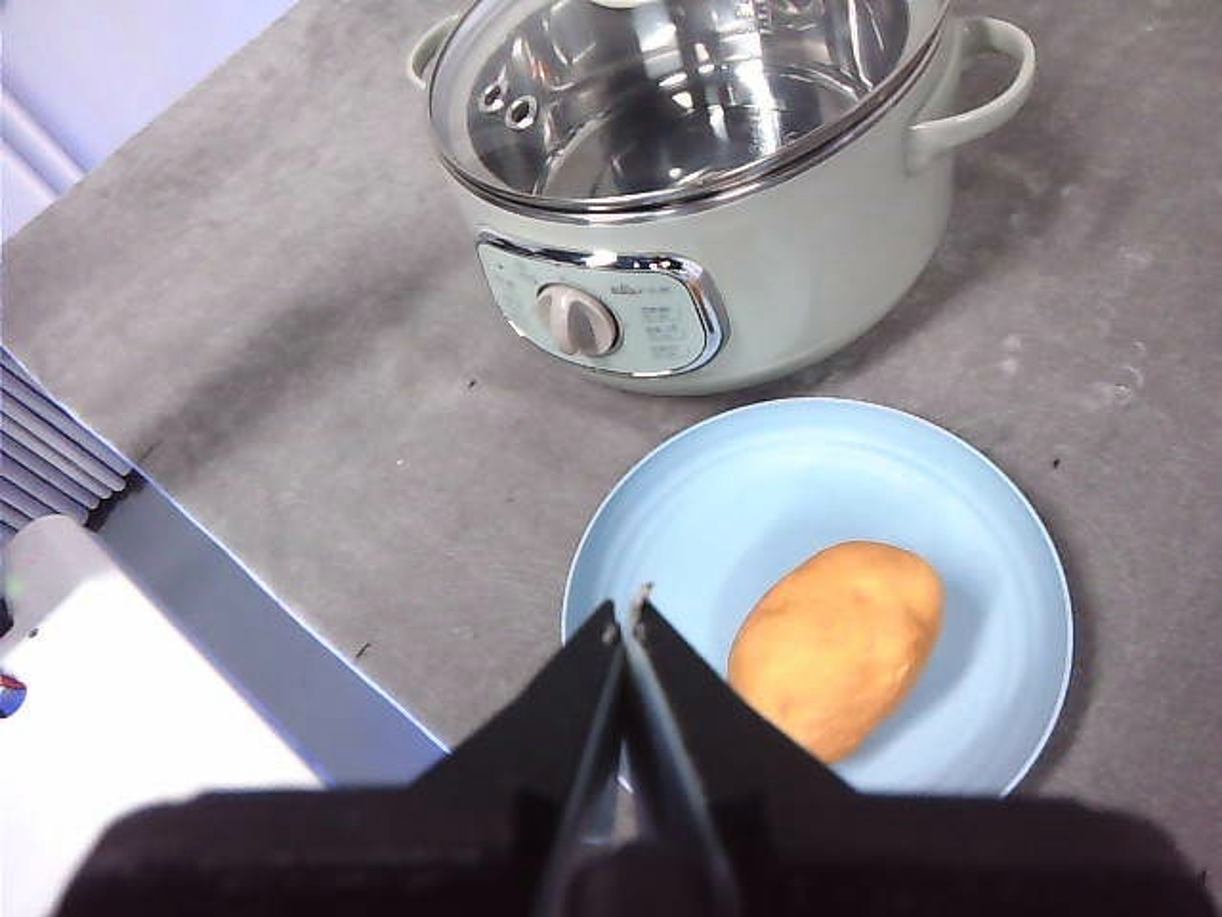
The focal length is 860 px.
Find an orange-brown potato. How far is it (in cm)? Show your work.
Pixel: (829, 650)
Edges: (776, 583), (907, 688)
Apparent size = sqrt((907 - 776)^2 + (688 - 583)^2) = 168 px
Actual size ≈ 5.8 cm
Depth = focal length * actual size / apparent size = 860 * 5.8 / 168 = 29.7 cm
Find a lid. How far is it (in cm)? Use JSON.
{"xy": [566, 104], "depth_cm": 44.7}
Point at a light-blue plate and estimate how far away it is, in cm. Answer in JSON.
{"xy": [770, 482], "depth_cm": 40.0}
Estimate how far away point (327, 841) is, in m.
0.053
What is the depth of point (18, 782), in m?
0.421
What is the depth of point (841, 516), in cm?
38.4
